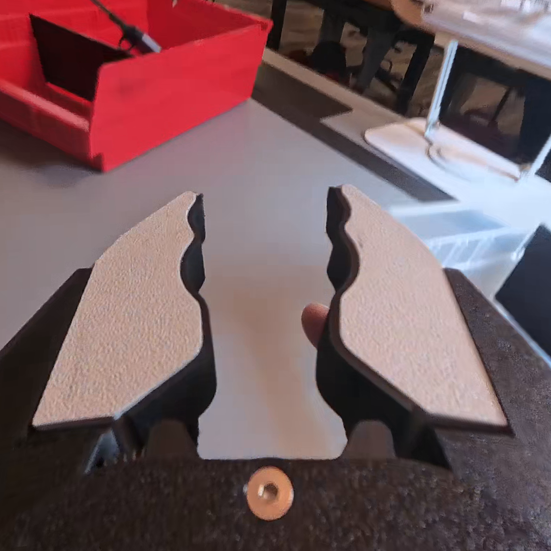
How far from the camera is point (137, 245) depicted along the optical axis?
99 mm

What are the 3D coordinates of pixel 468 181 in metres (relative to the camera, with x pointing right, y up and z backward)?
(0.237, 0.121, -0.466)

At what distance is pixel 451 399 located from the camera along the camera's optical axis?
6.9 cm

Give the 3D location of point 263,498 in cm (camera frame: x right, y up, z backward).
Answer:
(-0.2, -2.9, -5.8)

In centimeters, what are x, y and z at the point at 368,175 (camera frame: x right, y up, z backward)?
(10.8, 12.1, -43.9)

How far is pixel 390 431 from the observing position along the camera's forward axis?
0.070 metres

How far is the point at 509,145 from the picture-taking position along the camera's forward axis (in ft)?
6.095

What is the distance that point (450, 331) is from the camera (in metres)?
0.079

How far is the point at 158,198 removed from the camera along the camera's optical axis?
13.41 inches

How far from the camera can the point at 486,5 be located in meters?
0.365

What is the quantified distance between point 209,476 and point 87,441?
21 mm

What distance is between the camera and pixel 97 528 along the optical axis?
5.1cm

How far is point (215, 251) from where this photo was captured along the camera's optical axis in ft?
1.018
